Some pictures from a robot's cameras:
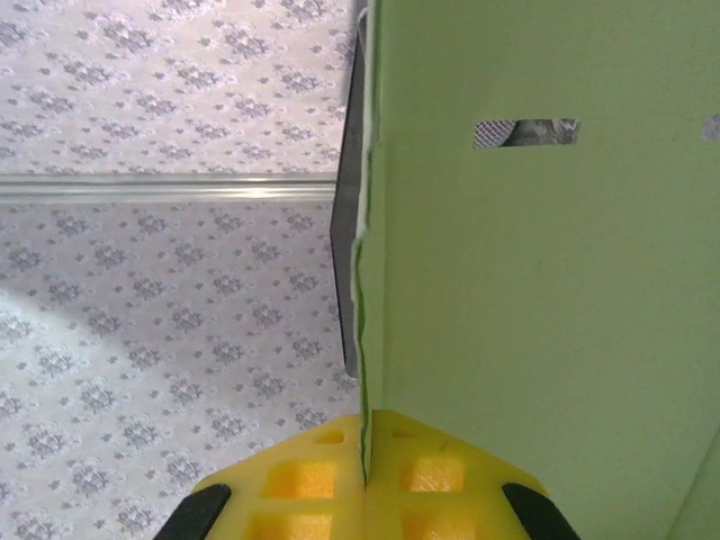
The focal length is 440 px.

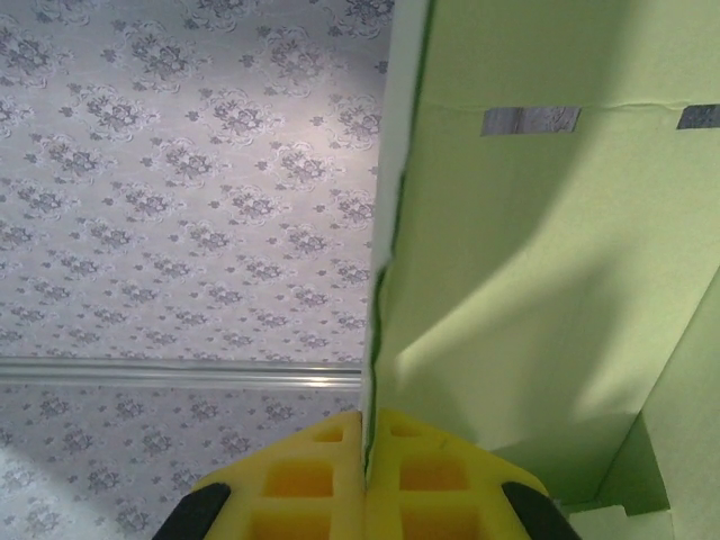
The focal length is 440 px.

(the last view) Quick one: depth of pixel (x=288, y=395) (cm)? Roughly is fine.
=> 79 cm
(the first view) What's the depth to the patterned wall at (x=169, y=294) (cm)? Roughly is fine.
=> 74 cm
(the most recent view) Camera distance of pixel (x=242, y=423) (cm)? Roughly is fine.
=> 75 cm
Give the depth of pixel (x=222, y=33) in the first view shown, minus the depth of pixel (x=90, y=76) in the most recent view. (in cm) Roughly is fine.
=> 7 cm
